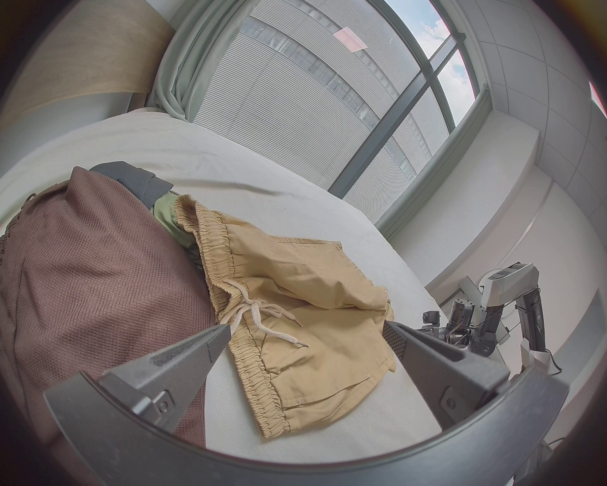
<question>Could you work out the distance between pixel (367, 130) and pixel (190, 222) (cm)? Digits only.</question>
<answer>160.4</answer>
<question>Distance of pixel (377, 181) from camera < 70 centimetres? Write 1 for yes and 0 for no.</question>
<answer>0</answer>
<question>Which of pixel (367, 130) and pixel (248, 125) is the camera farther from?</question>
<answer>pixel (367, 130)</answer>
<question>At what distance from the camera does pixel (270, 321) appear (cm)? Digits only.</question>
<answer>19.6</answer>
